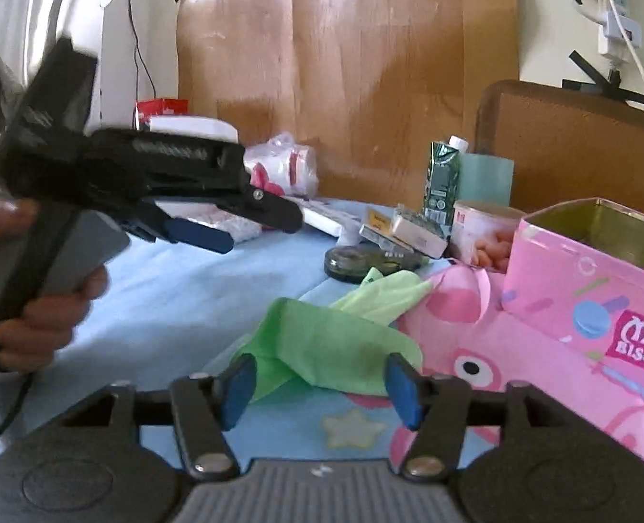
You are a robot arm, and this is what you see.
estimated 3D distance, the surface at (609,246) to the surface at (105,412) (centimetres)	55.1
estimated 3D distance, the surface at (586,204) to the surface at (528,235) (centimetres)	23.3
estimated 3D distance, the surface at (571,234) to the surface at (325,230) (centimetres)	29.2
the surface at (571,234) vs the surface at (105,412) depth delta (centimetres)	27.4
